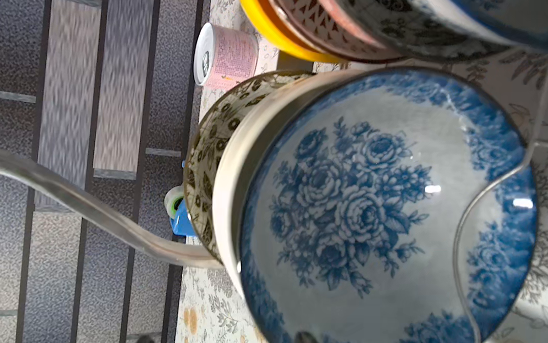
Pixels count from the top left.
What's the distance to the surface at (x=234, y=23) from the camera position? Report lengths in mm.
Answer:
Estimated at 516 millimeters.
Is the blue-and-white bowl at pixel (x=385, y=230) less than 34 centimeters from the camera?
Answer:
Yes
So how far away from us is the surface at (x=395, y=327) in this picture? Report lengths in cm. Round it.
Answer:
Maybe 17 centimeters.
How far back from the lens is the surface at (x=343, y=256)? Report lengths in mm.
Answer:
Maybe 186 millimeters.
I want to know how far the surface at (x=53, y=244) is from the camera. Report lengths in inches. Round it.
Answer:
23 inches, roughly.
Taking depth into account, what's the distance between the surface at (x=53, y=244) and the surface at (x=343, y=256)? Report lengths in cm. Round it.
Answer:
Looks like 60 centimeters.
